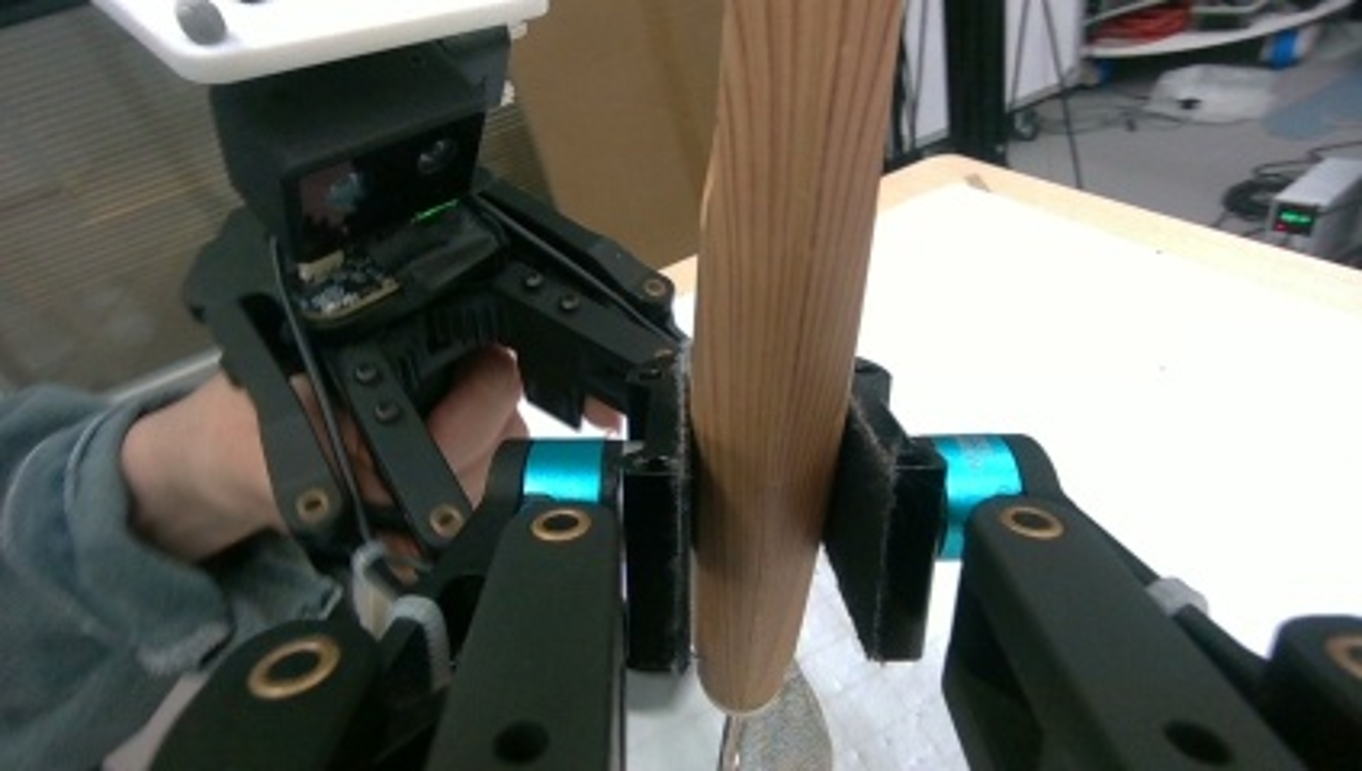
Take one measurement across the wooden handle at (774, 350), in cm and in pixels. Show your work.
Real span ≈ 1.9 cm
Edges: (694, 340), (853, 361)
Span in pixels = √((853 - 694)² + (361 - 340)²) = 160 px
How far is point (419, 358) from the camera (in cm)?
16.6
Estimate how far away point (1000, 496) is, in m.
0.073
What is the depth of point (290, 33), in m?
0.126
